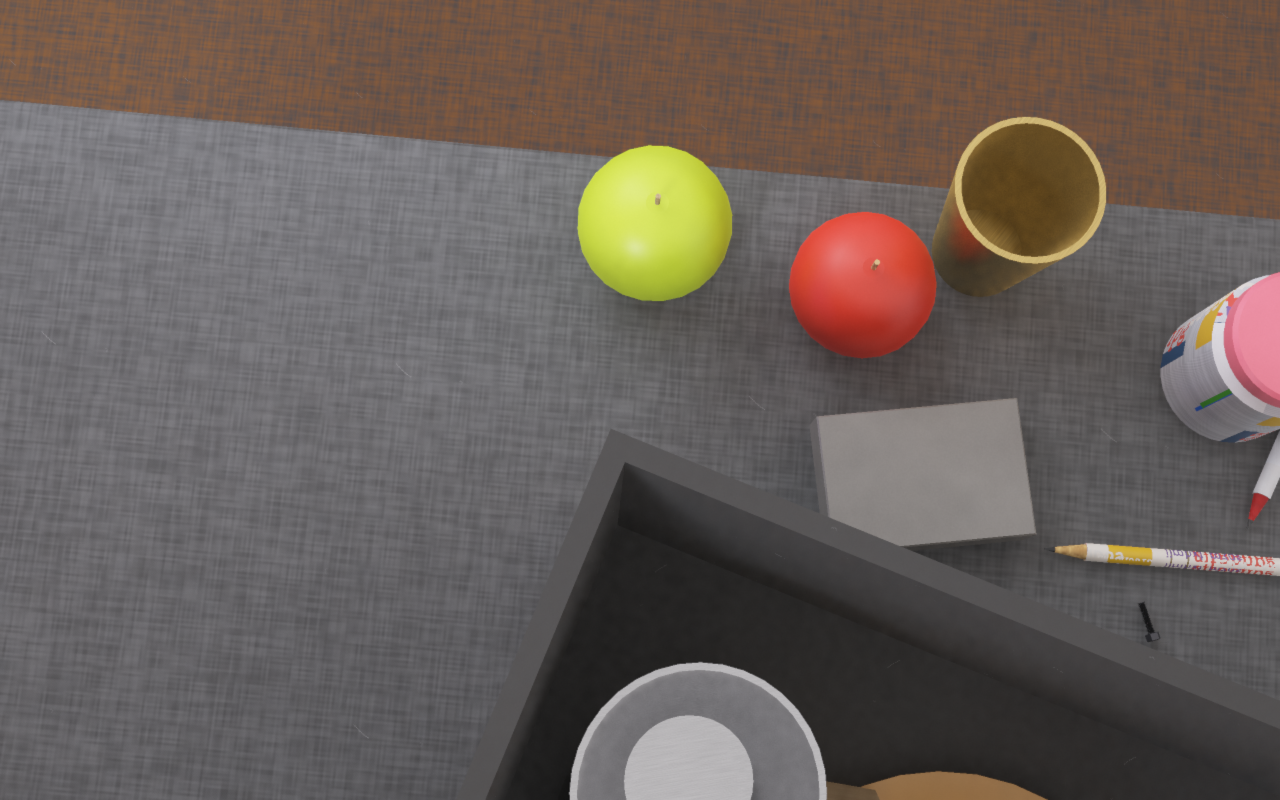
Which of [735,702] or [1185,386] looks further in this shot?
[1185,386]

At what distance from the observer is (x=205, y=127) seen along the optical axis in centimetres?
85.2

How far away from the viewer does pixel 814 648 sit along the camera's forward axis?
808 mm

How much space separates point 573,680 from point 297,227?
0.271 metres

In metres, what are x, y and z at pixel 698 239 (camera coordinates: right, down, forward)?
(0.028, -0.077, 0.782)

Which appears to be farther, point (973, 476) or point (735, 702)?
point (973, 476)

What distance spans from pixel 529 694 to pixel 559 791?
0.708 ft

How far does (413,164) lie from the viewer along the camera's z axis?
33.51 inches

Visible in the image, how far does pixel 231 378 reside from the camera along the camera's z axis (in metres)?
0.828

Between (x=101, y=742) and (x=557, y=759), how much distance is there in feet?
0.724

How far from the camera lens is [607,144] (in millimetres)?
1821

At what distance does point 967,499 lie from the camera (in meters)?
0.798

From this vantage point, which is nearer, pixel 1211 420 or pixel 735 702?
pixel 735 702

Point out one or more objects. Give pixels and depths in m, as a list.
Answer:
- box (926,474): 0.800 m
- cup (1017,205): 0.831 m

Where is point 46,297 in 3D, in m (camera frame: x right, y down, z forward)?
(-0.301, -0.052, 0.833)

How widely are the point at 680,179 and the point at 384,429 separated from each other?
0.641 feet

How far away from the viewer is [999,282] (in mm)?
799

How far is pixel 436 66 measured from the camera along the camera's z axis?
6.011ft
